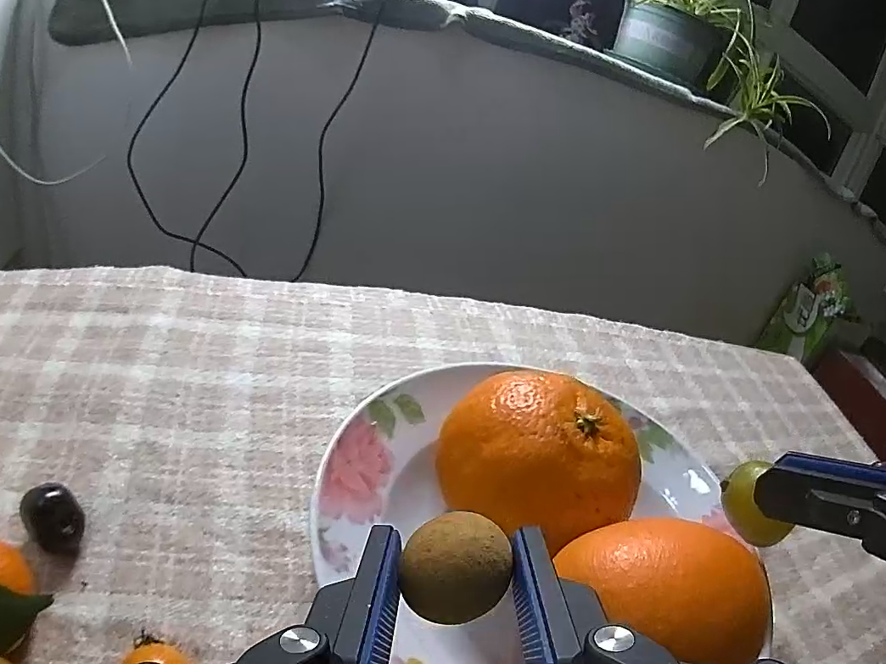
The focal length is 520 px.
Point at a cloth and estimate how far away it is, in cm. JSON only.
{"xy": [145, 387], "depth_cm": 20.5}
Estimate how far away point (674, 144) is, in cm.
57.1
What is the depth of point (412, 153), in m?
0.517
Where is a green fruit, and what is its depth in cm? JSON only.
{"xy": [743, 501], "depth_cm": 16.7}
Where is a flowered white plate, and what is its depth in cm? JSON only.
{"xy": [344, 476], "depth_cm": 16.8}
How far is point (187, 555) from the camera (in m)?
0.158
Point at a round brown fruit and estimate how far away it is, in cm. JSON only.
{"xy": [457, 566], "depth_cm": 10.7}
